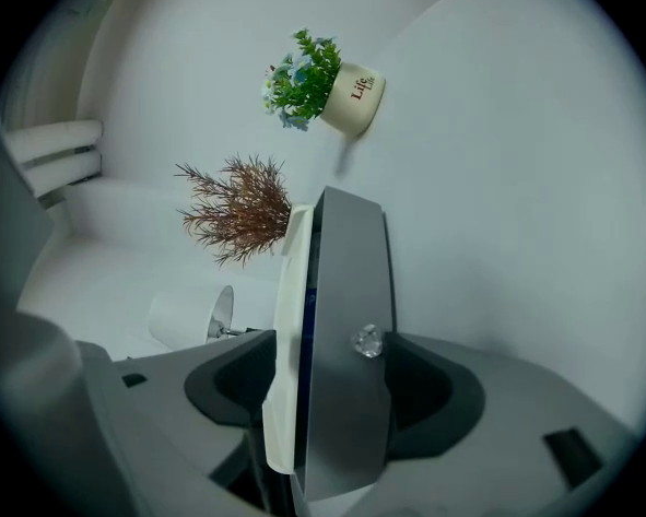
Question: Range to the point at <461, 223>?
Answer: Around 7.2 cm.

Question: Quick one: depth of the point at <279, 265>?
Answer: Around 91.3 cm.

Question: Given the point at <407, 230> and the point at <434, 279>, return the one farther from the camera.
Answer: The point at <407, 230>.

